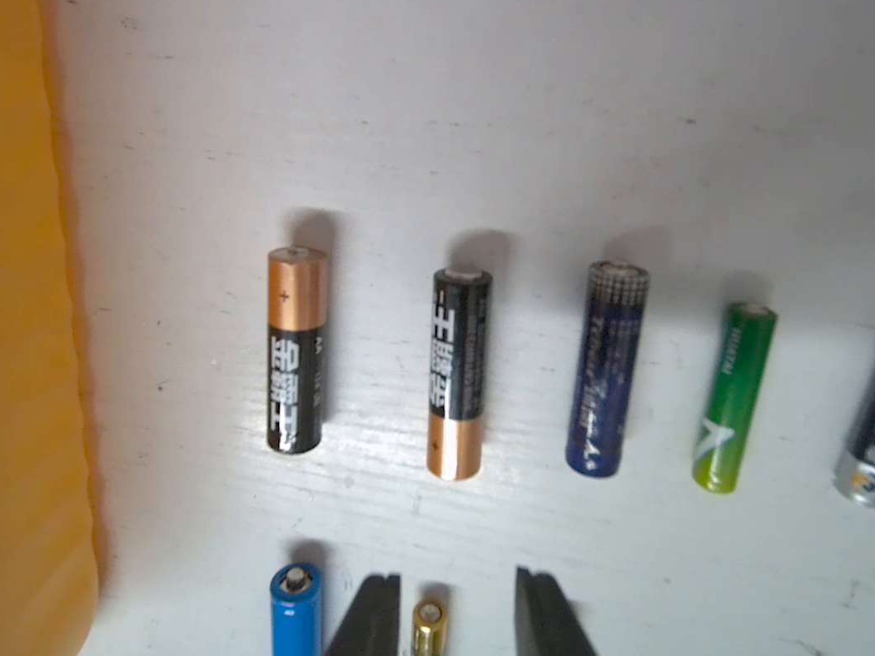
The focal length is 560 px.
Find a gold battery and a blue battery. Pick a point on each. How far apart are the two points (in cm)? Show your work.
Gold battery: pixel (430, 618), depth ≈ 15.6 cm
Blue battery: pixel (618, 282), depth ≈ 12.1 cm
Gap across the image ≈ 9.7 cm
Depth gap = 15.6 - 12.1 = 3.5 cm
Straight-line distance = sqrt(gap across the image^2 + depth gap^2) = sqrt(9.7^2 + 3.5^2) = 10.3 cm
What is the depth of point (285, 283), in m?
0.129
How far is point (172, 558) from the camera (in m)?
0.169
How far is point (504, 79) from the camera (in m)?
0.124
